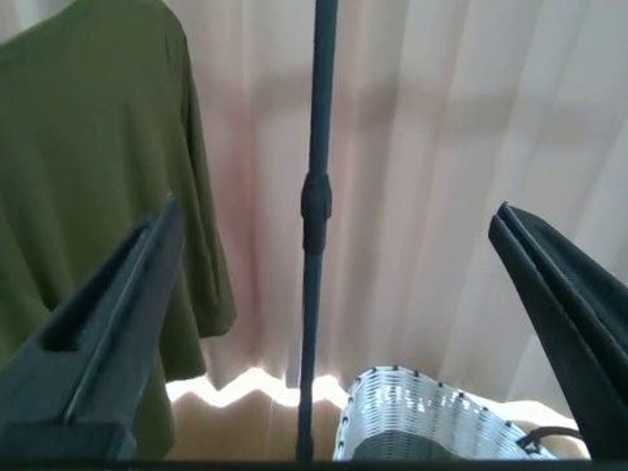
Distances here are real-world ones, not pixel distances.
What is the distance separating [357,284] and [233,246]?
0.273 metres

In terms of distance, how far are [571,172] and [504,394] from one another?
0.639 metres

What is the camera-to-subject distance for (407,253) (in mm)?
859

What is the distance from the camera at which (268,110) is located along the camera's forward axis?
0.694 metres

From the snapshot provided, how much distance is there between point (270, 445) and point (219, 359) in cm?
24.1

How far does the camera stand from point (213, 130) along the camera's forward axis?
0.722m

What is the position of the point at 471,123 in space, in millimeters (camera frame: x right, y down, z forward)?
(259, -183, 698)

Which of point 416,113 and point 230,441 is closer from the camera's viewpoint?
point 416,113

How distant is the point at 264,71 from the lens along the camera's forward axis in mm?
657

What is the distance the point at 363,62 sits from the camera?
639 mm

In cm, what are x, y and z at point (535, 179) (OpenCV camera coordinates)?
(39.3, -9.8, 75.2)

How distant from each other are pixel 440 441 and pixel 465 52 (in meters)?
0.630

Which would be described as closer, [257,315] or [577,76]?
[577,76]

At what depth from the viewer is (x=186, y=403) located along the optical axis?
106.6 cm

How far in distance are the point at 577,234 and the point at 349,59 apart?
55.2 cm

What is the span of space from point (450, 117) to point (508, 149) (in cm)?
12.1

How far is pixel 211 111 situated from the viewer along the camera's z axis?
0.703 metres

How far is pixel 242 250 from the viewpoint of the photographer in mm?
870

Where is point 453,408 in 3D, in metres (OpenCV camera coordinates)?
(0.221, 0.275, 0.670)

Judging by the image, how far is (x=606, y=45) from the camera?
2.031 feet

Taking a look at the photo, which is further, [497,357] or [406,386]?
[497,357]
